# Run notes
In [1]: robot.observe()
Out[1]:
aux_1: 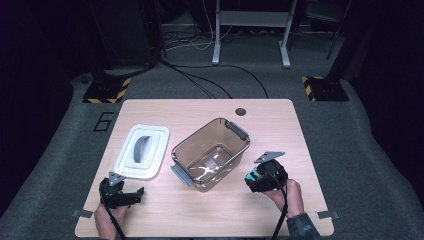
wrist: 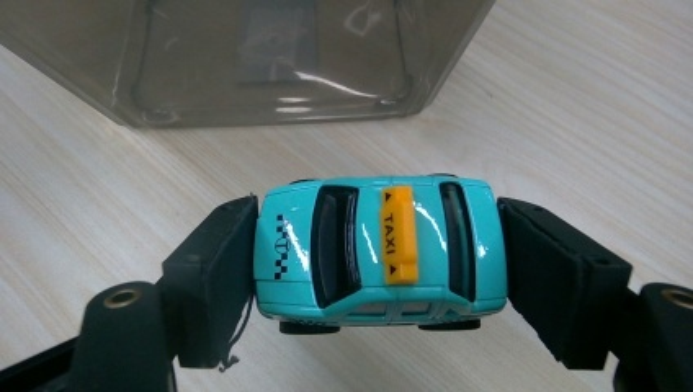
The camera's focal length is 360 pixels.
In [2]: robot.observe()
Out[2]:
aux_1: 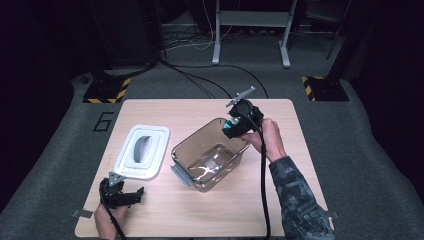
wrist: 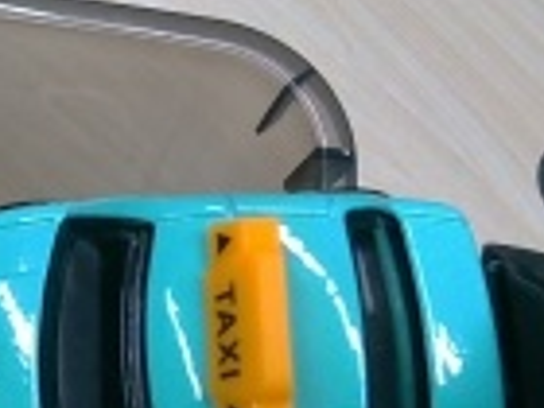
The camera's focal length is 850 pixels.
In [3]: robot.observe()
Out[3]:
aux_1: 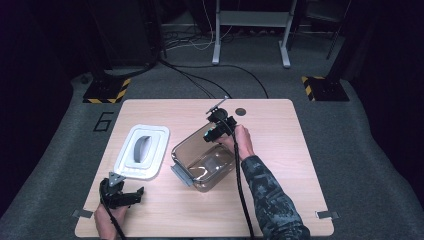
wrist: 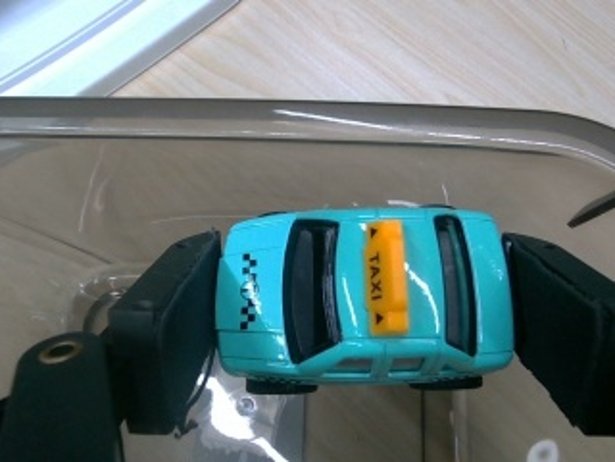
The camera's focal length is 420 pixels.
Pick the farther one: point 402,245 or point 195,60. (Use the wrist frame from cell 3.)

Point 195,60

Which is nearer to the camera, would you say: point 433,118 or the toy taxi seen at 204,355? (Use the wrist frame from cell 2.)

The toy taxi seen at 204,355

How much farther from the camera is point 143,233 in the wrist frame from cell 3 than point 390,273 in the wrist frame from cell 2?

13.7 cm

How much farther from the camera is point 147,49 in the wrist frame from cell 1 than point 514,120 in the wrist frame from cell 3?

13.9 cm

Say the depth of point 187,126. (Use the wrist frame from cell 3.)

Around 9.4 cm

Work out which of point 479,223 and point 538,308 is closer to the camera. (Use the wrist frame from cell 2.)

Point 538,308

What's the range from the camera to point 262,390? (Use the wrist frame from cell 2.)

Around 7.4 cm

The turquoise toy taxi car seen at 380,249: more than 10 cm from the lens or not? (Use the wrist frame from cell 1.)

No

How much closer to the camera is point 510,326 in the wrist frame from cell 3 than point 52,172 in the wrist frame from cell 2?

20.0 cm

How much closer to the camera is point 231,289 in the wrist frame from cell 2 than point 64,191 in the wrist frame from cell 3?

15.6 cm

